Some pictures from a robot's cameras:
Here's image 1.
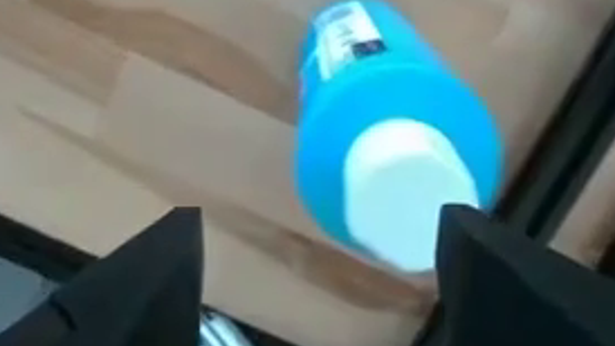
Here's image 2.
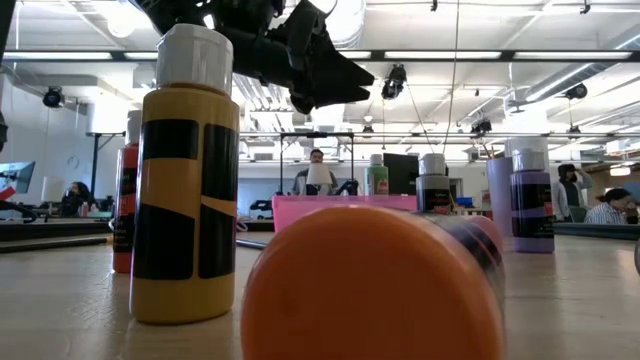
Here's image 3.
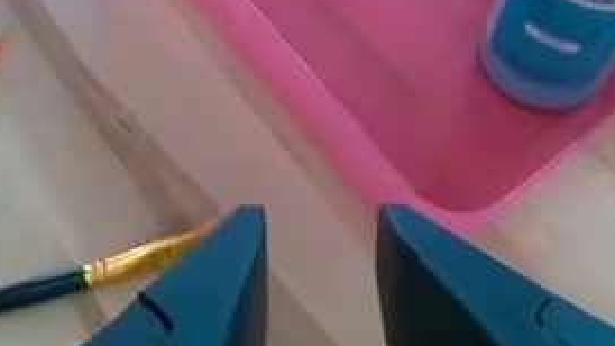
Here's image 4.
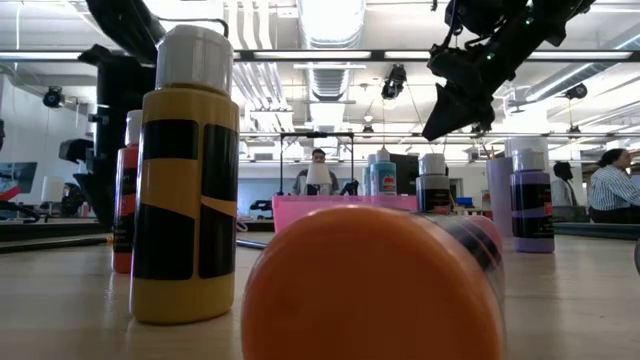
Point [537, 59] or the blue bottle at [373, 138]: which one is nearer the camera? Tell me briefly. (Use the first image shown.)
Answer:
The blue bottle at [373, 138] is closest.
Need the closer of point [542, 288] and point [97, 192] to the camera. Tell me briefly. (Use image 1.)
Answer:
Point [542, 288] is closer to the camera.
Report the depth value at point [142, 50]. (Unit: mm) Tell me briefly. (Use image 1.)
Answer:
305mm.
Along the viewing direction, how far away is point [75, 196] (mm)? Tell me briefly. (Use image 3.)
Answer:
That's 276mm.
